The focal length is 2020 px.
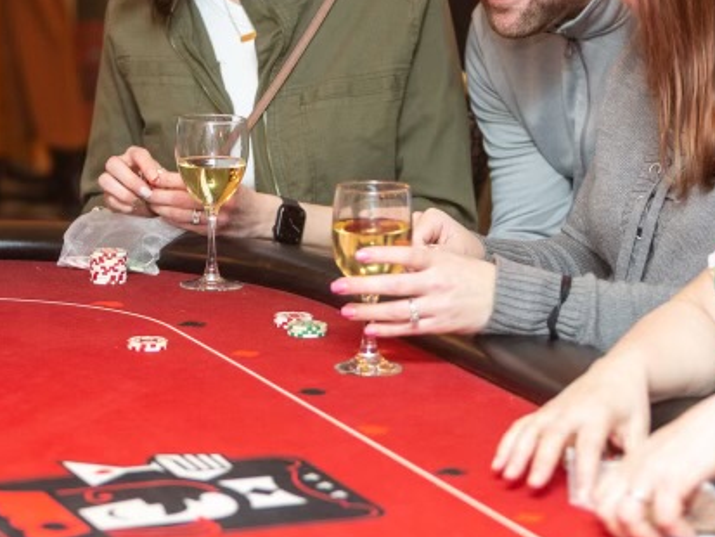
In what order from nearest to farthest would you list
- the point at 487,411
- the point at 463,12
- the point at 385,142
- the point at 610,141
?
the point at 487,411
the point at 610,141
the point at 385,142
the point at 463,12

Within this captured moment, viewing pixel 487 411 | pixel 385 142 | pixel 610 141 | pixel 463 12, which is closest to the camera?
pixel 487 411

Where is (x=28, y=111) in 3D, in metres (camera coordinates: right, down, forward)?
(-1.04, -0.49, 6.37)

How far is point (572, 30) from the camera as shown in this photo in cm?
317

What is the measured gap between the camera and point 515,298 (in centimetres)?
244

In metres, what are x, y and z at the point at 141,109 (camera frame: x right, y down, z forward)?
(-0.38, -0.27, 3.50)

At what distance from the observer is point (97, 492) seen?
191cm

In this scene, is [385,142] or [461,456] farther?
[385,142]

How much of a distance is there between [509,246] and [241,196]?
16.7 inches

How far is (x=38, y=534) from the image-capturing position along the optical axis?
5.94ft

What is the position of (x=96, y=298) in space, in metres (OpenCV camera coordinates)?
(-0.35, 0.04, 2.73)

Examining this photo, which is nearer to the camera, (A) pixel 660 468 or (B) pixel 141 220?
(A) pixel 660 468

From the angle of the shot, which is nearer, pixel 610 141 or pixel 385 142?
pixel 610 141

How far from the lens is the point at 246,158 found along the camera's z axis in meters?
2.83

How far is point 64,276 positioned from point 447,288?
2.28 feet

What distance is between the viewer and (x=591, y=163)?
9.70 ft

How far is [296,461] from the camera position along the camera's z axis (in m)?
2.02

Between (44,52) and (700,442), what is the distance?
4579 millimetres

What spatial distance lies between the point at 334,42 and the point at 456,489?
1613mm

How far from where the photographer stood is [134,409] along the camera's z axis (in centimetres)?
219

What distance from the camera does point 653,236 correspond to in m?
2.72

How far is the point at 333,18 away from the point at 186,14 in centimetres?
26

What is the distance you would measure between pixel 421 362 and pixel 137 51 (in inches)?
50.0
